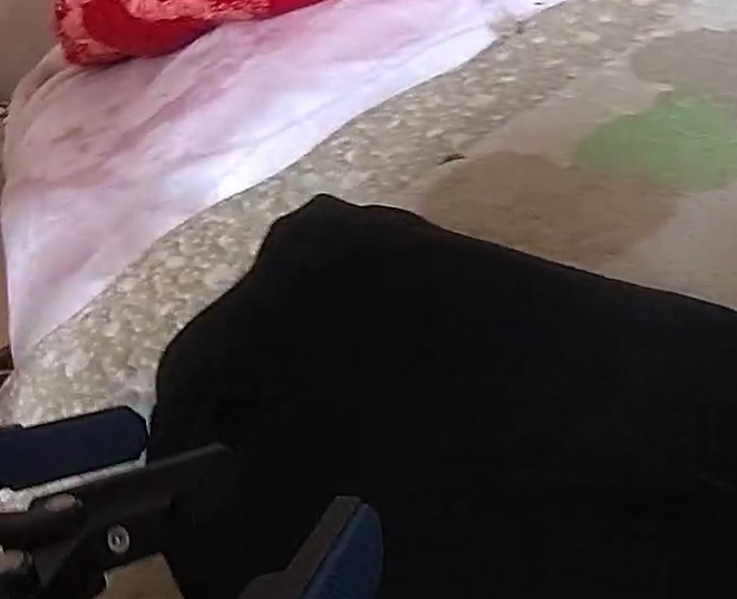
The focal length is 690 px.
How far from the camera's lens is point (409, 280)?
0.819ft

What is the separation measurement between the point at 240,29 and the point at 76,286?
50.1 centimetres

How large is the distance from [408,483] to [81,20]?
85.8 cm

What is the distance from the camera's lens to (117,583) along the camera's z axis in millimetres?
253

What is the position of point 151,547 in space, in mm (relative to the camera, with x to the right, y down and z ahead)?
(-50, 51, 138)

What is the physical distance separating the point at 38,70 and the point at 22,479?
106.4cm

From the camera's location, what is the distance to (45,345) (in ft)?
1.276

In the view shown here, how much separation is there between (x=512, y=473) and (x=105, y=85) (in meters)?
0.896

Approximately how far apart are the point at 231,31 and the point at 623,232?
68.3 cm

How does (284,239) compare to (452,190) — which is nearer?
(284,239)

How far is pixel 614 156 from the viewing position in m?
0.320

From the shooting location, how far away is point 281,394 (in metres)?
0.243

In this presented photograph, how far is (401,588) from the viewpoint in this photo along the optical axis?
0.181 m

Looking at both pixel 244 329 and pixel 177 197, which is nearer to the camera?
pixel 244 329

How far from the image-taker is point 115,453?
219 mm

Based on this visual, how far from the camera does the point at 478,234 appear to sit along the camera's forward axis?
31.7 centimetres

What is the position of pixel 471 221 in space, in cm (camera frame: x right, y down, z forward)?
(4.8, -3.7, 32.6)

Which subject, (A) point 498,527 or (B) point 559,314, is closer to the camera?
(A) point 498,527

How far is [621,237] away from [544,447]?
12.4 centimetres

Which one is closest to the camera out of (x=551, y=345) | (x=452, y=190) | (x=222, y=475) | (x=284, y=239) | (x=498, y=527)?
(x=222, y=475)

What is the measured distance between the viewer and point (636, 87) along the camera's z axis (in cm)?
36.2

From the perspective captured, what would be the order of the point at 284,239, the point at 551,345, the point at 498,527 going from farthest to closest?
the point at 284,239
the point at 551,345
the point at 498,527

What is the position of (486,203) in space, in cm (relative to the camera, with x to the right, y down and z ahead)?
(5.7, -4.7, 33.3)
